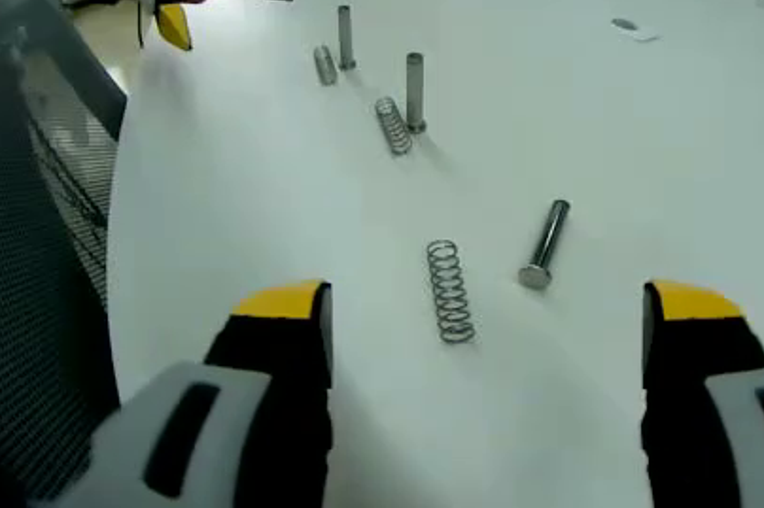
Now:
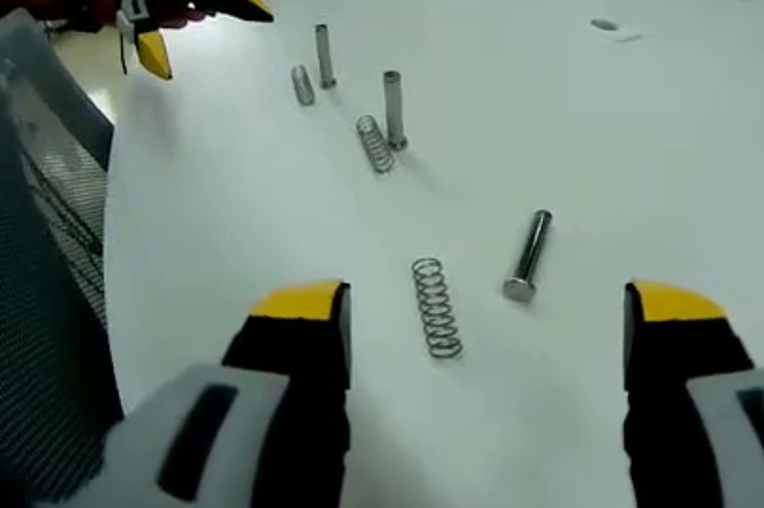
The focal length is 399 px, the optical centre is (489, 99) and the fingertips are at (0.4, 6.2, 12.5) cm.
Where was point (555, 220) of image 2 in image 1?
[573, 211]
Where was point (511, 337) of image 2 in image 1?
[525, 324]
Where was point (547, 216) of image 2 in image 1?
[565, 206]
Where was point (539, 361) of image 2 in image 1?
[553, 351]
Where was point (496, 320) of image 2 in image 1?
[510, 306]
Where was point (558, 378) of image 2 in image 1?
[571, 369]
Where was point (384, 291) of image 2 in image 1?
[394, 275]
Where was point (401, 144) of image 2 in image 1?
[420, 127]
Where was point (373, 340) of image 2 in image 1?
[380, 326]
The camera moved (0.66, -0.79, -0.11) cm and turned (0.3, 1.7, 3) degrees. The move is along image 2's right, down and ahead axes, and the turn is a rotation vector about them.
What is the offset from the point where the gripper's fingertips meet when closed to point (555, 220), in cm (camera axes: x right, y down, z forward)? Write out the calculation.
Same point in image 1: (573, 211)
Lens distortion: small
Corrected for the turn = (573, 211) rotated by (-0.3, -1.7, -3) degrees = (567, 208)
Disparity in x = 567 - 555 = 12 px
Pixels from centre = 567 - 489 = 78 px
Depth = (focal length × move right - pixels from centre × move ahead) / disparity = (399 × 0.66 - 78 × (-0.11)) / 12 = (263.34 - (-8.58)) / 12 = 271.92 / 12 = 22.7 cm
Right of the camera ≈ 3.9 cm
Down from the camera ≈ 7.2 cm
Offset = (right, down, depth) - fingertips = (3.9, 7.2, 22.7) - (0.4, 6.2, 12.5) = (3.5, 1.0, 10.2) cm
Between the fingers? no
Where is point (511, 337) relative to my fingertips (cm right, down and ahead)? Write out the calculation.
Same point in image 1: (525, 324)
Lens distortion: too large to triangulate
Depth by eye ≈ 16.8 cm
Right of the camera ≈ 1.1 cm
Down from the camera ≈ 11.5 cm
Offset = (right, down, depth) - fingertips = (1.1, 11.5, 16.8) - (0.4, 6.2, 12.5) = (0.7, 5.3, 4.3) cm
Between the fingers? no
